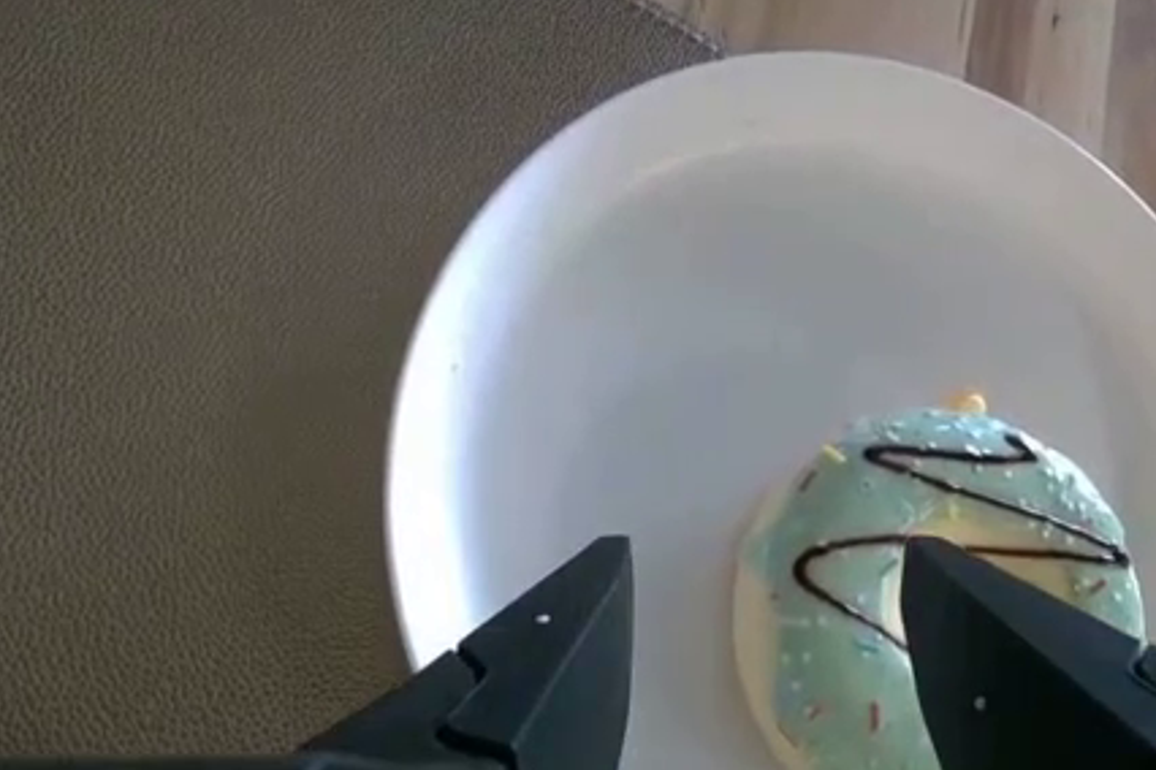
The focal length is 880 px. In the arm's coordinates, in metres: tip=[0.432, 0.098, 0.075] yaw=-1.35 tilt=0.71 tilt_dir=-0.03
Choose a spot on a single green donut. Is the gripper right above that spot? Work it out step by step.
Single green donut: pixel (842, 684)
Where the gripper would land: (679, 623)
Gap right in the image ~ 0.024 m
Gap up in the image ~ -0.013 m
Image right, in the arm's axes = (cos(yaw), sin(yaw)) = (cos(-1.35), sin(-1.35)) = (0.219, -0.976)
Image up, in the arm's axes = (-sin(yaw), cos(yaw)) = (0.976, 0.219)
Move = gap right * image right + gap up * image up = 0.024 * (0.219, -0.976) + (-0.013) * (0.976, 0.219) = (-0.007, -0.026) m
Goal = tip + move = (0.432, 0.098) + (-0.007, -0.026) = (0.425, 0.072) m
Distance to move = sqrt((-0.007)**2 + (-0.026)**2) = 0.027 m
Lined up (within 0.02 m)? 0.027 >= 0.02, so no
